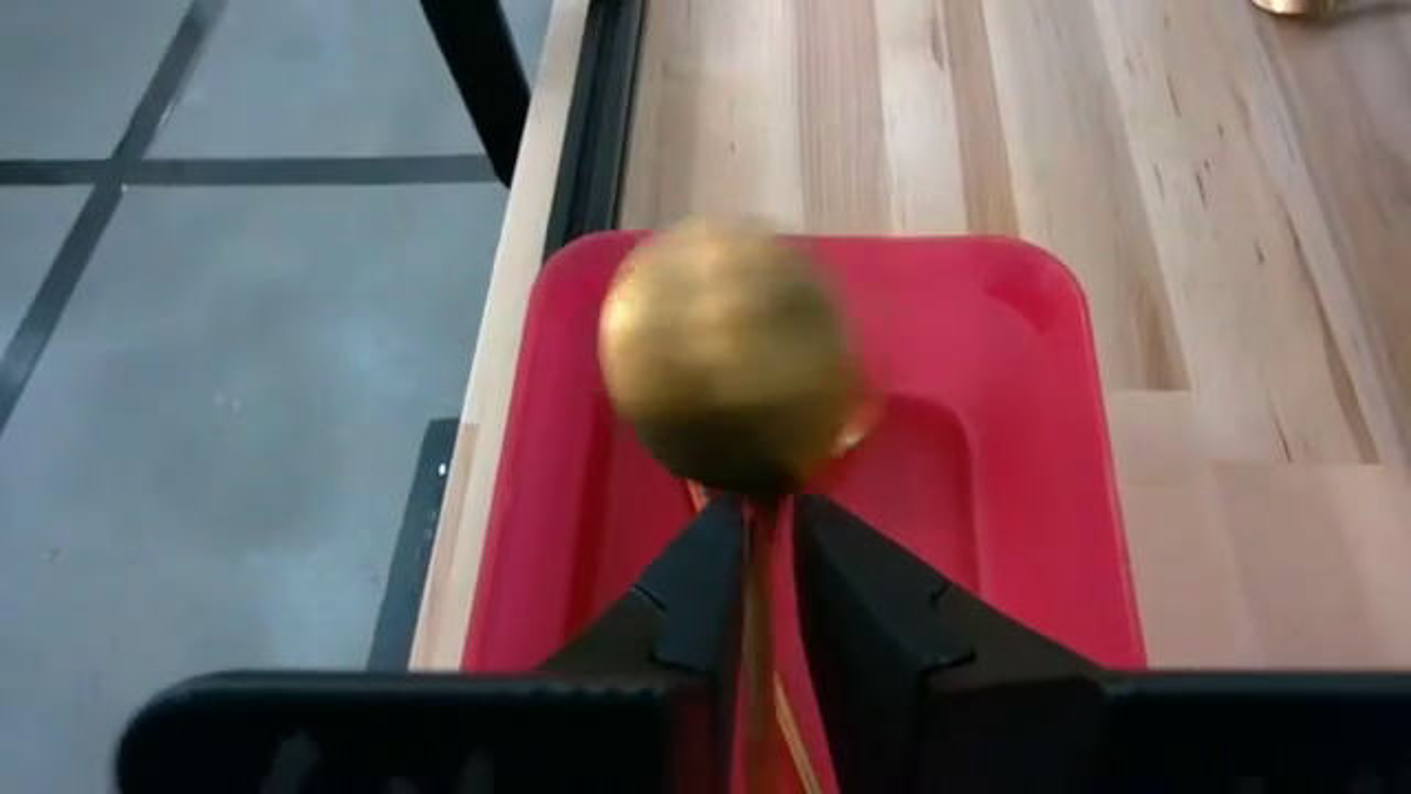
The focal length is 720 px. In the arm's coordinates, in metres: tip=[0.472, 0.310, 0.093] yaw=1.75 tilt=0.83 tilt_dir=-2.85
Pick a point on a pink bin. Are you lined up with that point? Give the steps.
Pink bin: pixel (1004, 442)
Going straight down, the gripper lands at: (776, 528)
Error right in the image ≈ 0.058 m
Error up in the image ≈ 0.044 m
Image right, in the arm's axes = (cos(yaw), sin(yaw)) = (cos(1.75), sin(1.75)) = (-0.178, 0.984)
Image up, in the arm's axes = (-sin(yaw), cos(yaw)) = (-0.984, -0.178)
Move = error right × image right + error up × image up = 0.058 × (-0.178, 0.984) + 0.044 × (-0.984, -0.178) = (-0.054, 0.049) m
New position = tip + move = (0.472, 0.310) + (-0.054, 0.049) = (0.418, 0.359) m
Distance to move = √((-0.054)² + 0.049²) = 0.073 m
Lined up (within 0.02 m)? 0.073 ≥ 0.02, so no
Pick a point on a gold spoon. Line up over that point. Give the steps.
Gold spoon: pixel (728, 351)
Going straight down, the gripper lands at: (776, 528)
Error right in the image ≈ -0.005 m
Error up in the image ≈ 0.017 m
Image right, in the arm's axes = (cos(yaw), sin(yaw)) = (cos(1.75), sin(1.75)) = (-0.178, 0.984)
Image up, in the arm's axes = (-sin(yaw), cos(yaw)) = (-0.984, -0.178)
Move = error right × image right + error up × image up = -0.005 × (-0.178, 0.984) + 0.017 × (-0.984, -0.178) = (-0.016, -0.008) m
New position = tip + move = (0.472, 0.310) + (-0.016, -0.008) = (0.456, 0.302) m
Distance to move = √((-0.016)² + (-0.008)²) = 0.018 m
Already lined up (within 0.02 m)? 0.018 < 0.02, so yes
